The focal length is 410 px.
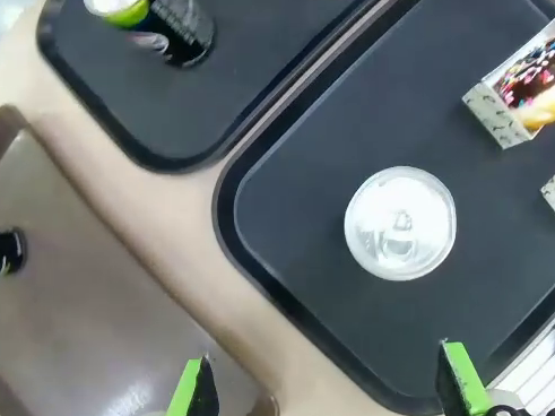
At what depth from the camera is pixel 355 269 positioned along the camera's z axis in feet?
0.98

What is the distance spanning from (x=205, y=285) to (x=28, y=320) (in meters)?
0.20

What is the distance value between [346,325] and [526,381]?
0.30 meters

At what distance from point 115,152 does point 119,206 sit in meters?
0.05

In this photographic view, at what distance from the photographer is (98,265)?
1.098 ft

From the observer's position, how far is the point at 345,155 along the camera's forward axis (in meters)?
0.30

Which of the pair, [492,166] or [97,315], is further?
[97,315]

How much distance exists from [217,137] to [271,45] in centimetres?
8.4

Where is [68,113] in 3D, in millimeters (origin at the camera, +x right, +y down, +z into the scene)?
(-195, -90, 342)

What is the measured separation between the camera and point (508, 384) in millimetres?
415

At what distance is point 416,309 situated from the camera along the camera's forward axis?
291 mm

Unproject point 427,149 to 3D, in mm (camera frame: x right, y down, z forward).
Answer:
(111, -44, 288)

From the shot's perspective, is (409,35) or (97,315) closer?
(409,35)

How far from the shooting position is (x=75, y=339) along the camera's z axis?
1.123ft

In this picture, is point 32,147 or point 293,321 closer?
point 293,321

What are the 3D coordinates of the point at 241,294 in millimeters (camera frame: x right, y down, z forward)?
(-29, 67, 316)

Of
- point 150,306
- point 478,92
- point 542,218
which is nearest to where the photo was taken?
point 478,92

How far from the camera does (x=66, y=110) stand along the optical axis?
34.2cm

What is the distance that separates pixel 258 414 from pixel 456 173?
249 mm

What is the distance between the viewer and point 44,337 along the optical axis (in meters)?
0.35

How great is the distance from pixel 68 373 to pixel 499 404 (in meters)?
0.39

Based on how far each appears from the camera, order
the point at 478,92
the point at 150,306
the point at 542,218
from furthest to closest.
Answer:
1. the point at 150,306
2. the point at 542,218
3. the point at 478,92

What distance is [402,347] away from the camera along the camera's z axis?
29.4 cm
